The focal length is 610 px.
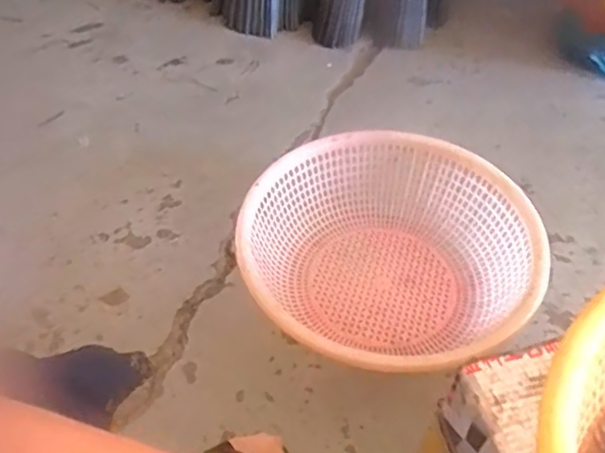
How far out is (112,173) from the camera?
3.494 ft

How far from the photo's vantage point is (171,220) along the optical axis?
39.49 inches

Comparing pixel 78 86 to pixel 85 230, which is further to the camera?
pixel 78 86

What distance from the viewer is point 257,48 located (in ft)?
4.30

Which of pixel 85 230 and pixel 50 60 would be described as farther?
pixel 50 60

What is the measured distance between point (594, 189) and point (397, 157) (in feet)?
1.21

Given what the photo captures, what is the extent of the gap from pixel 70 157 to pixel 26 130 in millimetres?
113

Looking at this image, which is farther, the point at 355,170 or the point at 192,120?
the point at 192,120

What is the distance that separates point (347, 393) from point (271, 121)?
22.10 inches

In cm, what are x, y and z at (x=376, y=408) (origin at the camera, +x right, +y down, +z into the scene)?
(9.5, 23.4, 78.3)

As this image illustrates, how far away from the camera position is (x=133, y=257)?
0.95 meters

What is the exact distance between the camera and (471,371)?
0.50 m

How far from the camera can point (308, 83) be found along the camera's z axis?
4.019ft

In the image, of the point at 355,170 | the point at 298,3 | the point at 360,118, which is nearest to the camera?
the point at 355,170

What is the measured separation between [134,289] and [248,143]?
364 millimetres

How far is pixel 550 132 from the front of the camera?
114.7 cm

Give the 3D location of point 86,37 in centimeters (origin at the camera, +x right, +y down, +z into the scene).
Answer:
(-46.4, -40.7, 131.2)

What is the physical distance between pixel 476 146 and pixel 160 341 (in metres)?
0.65

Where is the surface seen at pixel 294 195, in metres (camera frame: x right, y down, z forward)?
(-0.012, -0.048, 0.942)

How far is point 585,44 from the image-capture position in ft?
3.97

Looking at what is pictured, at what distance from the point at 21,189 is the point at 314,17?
0.71m

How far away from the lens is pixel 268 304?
73.3 centimetres

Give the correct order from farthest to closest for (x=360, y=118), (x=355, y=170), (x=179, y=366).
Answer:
1. (x=360, y=118)
2. (x=355, y=170)
3. (x=179, y=366)
